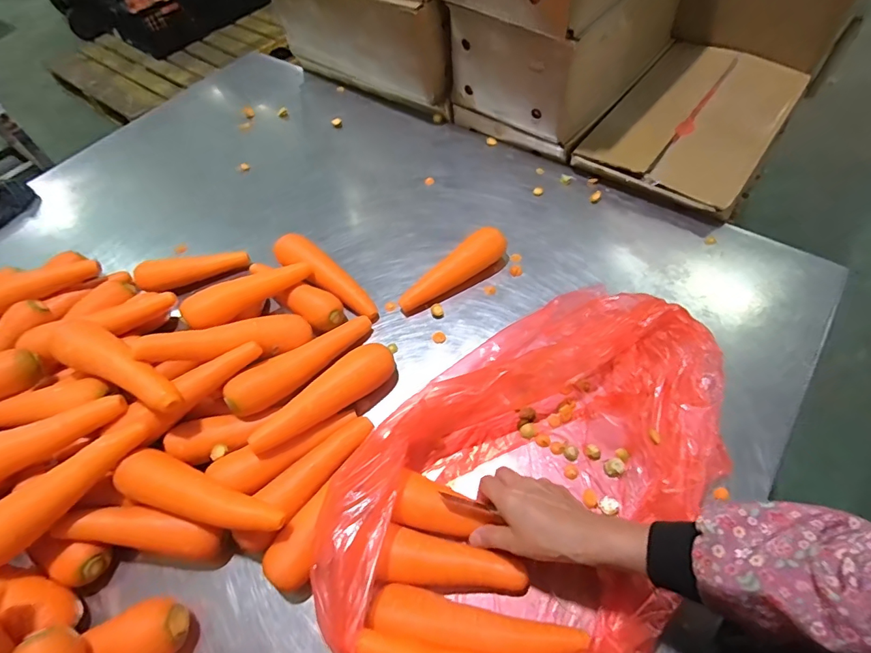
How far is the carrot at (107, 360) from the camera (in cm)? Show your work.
Edge pixels: (52, 330), (181, 396)
Actual size: about 16.9 cm
Size in the image = sqrt((181 - 52)^2 + (396 - 330)^2) = 145 px
Focal length: about 460 px
Distance = focal length * actual size / size in the image = 460 * 16.9 / 145 = 53.6 cm
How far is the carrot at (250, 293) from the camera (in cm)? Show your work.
Edge pixels: (181, 316), (312, 272)
Actual size: about 19.0 cm
Size in the image = sqrt((312 - 181)^2 + (316 - 272)^2) = 138 px
Distance = focal length * actual size / size in the image = 460 * 19.0 / 138 = 63.3 cm
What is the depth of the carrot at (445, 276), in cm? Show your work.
Edge pixels: (398, 305), (503, 234)
Actual size: about 18.6 cm
Size in the image = sqrt((503 - 398)^2 + (305 - 234)^2) = 127 px
Distance = focal length * actual size / size in the image = 460 * 18.6 / 127 = 67.4 cm
